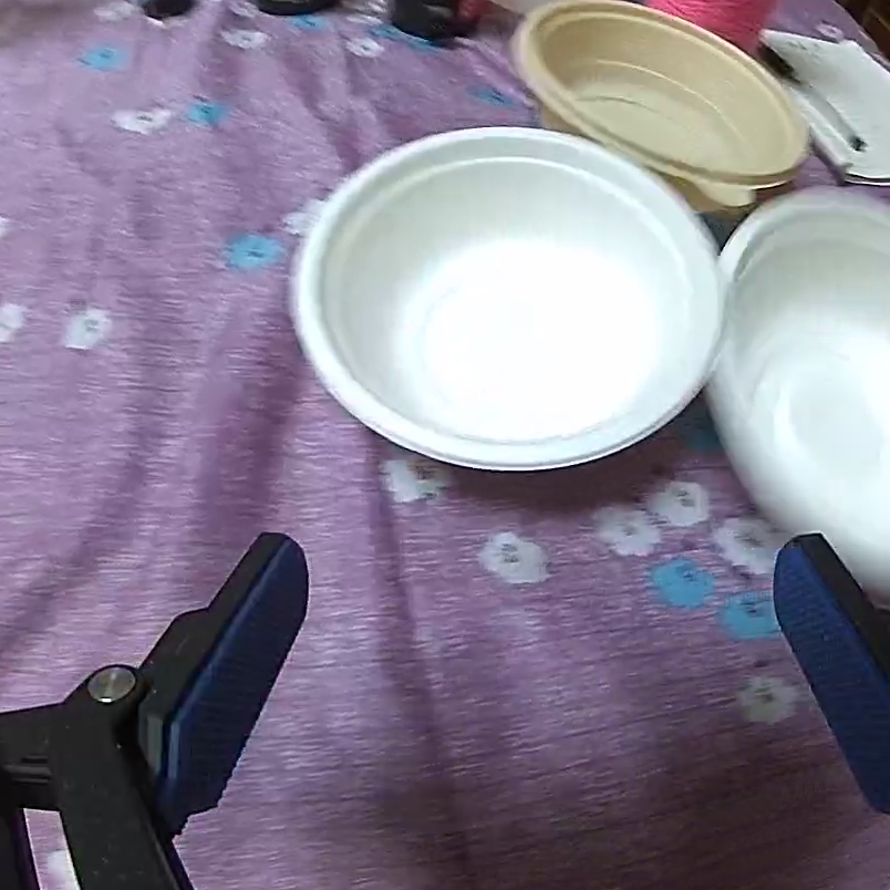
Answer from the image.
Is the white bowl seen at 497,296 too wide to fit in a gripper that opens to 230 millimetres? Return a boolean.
False

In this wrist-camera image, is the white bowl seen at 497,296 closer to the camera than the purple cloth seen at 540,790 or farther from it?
Farther

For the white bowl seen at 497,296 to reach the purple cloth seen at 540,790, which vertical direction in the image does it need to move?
Down

